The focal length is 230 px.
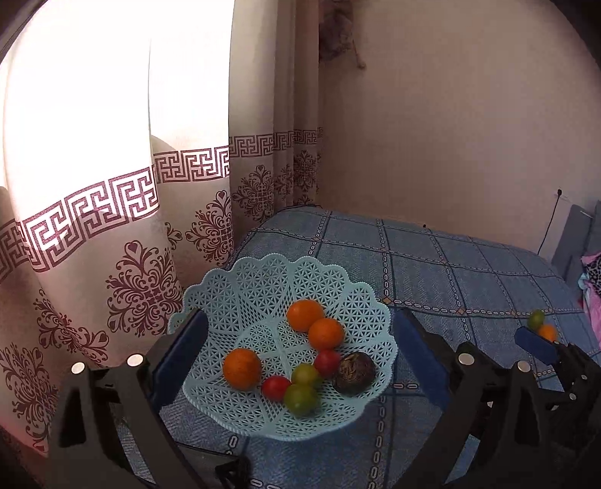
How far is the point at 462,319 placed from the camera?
27.3cm

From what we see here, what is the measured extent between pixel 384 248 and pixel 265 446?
37.1 centimetres

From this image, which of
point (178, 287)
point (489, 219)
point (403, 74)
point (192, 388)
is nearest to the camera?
point (192, 388)

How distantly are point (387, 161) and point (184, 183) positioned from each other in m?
0.96

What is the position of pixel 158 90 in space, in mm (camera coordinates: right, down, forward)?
(-199, -216, 231)

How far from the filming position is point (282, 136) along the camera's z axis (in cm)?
56.1

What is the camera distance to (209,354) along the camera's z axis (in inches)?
8.18

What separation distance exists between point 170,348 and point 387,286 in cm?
31.2

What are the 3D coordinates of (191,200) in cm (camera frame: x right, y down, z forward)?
(-16.9, -6.9, 33.3)

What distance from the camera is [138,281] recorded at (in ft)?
0.70

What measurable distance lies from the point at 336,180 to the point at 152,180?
3.326 ft

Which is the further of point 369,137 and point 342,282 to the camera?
point 369,137

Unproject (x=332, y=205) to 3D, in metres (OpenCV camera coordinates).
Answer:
(0.166, -0.200, 1.193)

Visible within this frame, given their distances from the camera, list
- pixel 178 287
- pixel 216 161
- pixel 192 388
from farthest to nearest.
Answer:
pixel 216 161, pixel 178 287, pixel 192 388

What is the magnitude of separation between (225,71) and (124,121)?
18.9 centimetres

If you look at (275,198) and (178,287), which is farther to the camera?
(275,198)

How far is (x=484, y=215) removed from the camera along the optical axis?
96.4 centimetres

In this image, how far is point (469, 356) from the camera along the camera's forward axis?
6.3 cm

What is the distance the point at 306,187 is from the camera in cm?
80.5

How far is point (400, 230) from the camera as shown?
50.4 centimetres

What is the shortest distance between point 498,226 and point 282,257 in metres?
1.31

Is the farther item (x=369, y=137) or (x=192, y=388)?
(x=369, y=137)

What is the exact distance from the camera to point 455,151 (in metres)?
0.89
